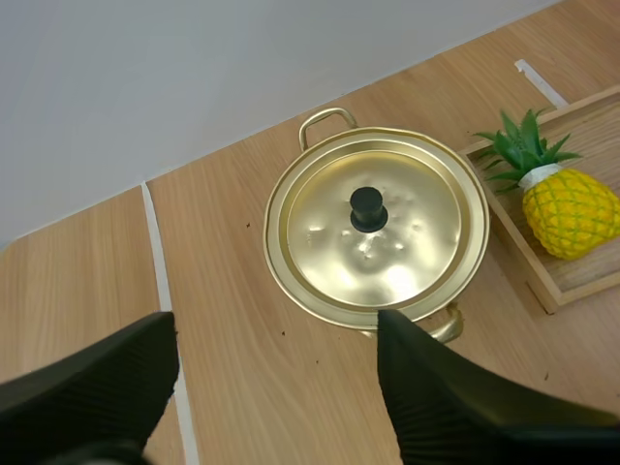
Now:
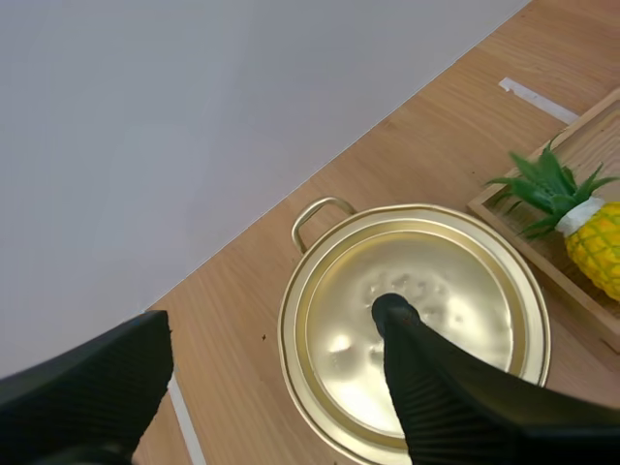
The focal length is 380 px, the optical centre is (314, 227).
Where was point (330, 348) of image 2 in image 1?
[307, 227]
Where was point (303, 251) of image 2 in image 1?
[305, 148]
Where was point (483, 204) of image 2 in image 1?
[468, 156]
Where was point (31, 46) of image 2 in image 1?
out of view
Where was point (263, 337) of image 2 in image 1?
[248, 225]
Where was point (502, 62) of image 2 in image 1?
[523, 45]
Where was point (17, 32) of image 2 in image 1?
out of view
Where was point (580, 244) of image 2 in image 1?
[533, 197]
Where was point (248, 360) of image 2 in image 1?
[230, 240]
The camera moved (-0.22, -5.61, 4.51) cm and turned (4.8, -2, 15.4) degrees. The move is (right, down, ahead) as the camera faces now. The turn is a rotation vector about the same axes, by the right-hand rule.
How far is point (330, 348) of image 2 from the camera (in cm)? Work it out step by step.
In image 1: (307, 227)
Lens distortion: small
Without the rotation = (307, 227) rotated by (-4.8, 2, -15.4) degrees = (325, 259)
Disparity in y = 259 - 348 = -89 px
Pixels from centre = 259 - 227 = 32 px
Depth = (focal length * move down - pixels from centre * move ahead) / disparity = (380 * (-5.61) - 32 * 4.51) / (-89) = (-2131.8 - 144.32) / (-89) = -2276.12 / (-89) = 25.6 cm
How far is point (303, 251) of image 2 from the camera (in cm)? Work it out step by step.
In image 1: (305, 148)
Lens distortion: small
Without the rotation = (305, 148) rotated by (-4.8, 2, -15.4) degrees = (302, 184)
Disparity in y = 184 - 251 = -67 px
Pixels from centre = 184 - 227 = -43 px
Depth = (focal length * move down - pixels from centre * move ahead) / disparity = (380 * (-5.61) - (-43) * 4.51) / (-67) = (-2131.8 - (-193.93)) / (-67) = -1937.87 / (-67) = 28.9 cm
